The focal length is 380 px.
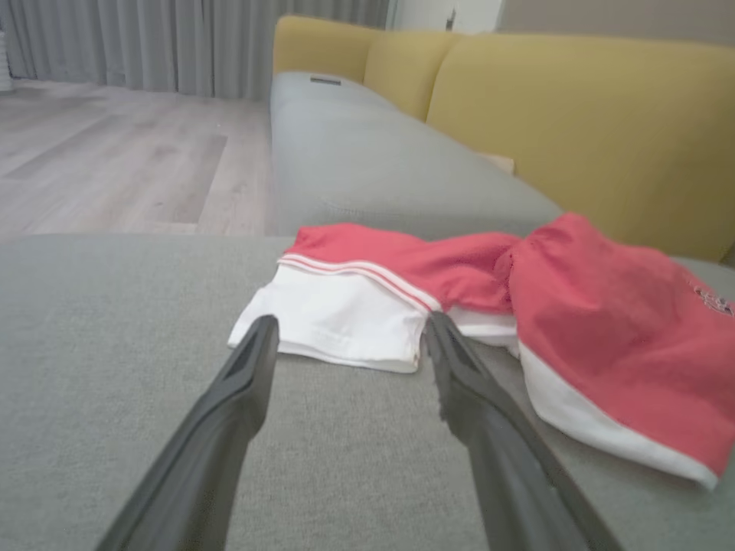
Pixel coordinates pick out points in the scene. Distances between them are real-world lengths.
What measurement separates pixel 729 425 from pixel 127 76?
3988 millimetres

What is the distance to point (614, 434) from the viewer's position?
8.34 inches

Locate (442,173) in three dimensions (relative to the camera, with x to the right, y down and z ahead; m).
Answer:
(0.151, -0.207, 0.778)

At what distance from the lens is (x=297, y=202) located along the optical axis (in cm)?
71.8

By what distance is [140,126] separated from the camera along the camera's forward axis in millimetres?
2095

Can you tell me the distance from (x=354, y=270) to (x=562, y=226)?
15.8cm

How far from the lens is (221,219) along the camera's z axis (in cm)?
125.3

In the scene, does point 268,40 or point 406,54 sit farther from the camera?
point 268,40

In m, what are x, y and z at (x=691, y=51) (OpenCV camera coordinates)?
(0.577, -0.400, 0.673)

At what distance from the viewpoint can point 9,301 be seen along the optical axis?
0.258m

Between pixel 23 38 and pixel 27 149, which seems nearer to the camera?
pixel 27 149

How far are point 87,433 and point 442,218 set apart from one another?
0.595 metres

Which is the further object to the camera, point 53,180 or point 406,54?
point 406,54

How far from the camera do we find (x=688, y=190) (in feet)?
2.235

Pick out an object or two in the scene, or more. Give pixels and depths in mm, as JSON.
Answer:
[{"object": "white panel", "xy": [335, 314], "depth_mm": 270}]

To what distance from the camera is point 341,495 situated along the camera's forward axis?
0.176 m

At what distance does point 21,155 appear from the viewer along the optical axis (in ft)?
4.778

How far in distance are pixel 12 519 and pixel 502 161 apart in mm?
1142
